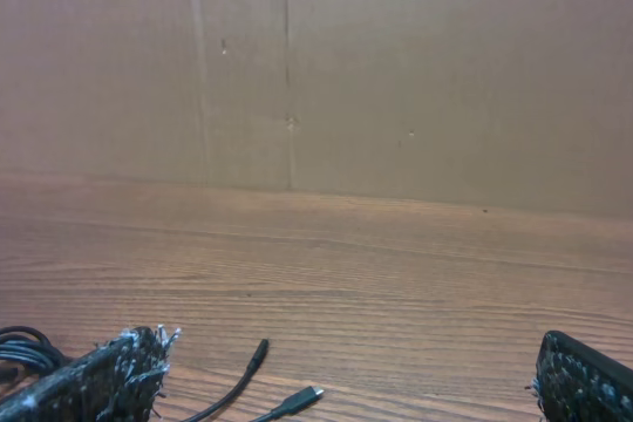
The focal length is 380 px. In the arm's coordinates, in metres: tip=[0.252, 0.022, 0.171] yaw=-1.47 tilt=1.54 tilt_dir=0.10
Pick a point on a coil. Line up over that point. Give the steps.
Coil: at (7, 345)
Where the gripper would land: below the picture
Gap right in the picture ~ -0.266 m
Gap up in the picture ~ 0.144 m
Picture right, in the arm's axes = (cos(yaw), sin(yaw)) = (cos(-1.47), sin(-1.47)) = (0.101, -0.995)
Picture up, in the arm's axes = (-sin(yaw), cos(yaw)) = (0.995, 0.101)
Move = gap right * picture right + gap up * picture up = -0.266 * (0.101, -0.995) + 0.144 * (0.995, 0.101) = (0.116, 0.279) m
Target = tip + move = (0.252, 0.022) + (0.116, 0.279) = (0.368, 0.301) m
Distance to move = sqrt(0.116**2 + 0.279**2) = 0.302 m
Already lined up (within 0.02 m)? 0.302 >= 0.02, so no
